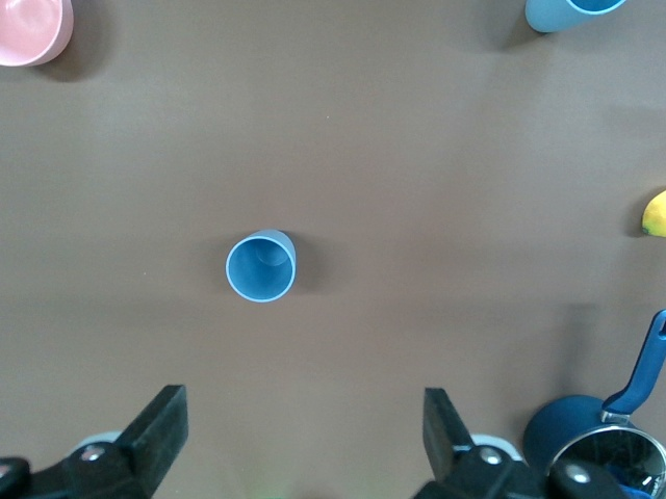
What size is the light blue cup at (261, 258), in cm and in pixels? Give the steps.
Real span ≈ 8.3 cm
Endpoints: (261, 231), (261, 301)
Span in the image = 301 - 231 = 70 px
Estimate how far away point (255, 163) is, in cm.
53.5
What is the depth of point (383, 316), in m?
0.586
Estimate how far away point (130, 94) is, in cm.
51.5
